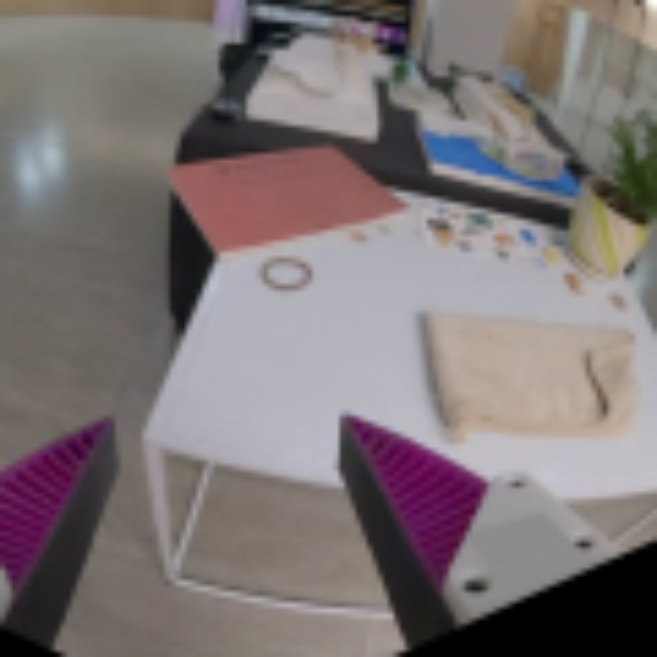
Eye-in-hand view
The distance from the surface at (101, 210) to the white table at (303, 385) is 185.4 cm.
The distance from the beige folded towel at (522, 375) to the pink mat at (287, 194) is 49.1 cm.
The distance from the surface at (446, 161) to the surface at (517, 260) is 36.0 cm.
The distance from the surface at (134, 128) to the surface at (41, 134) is 60.7 cm.
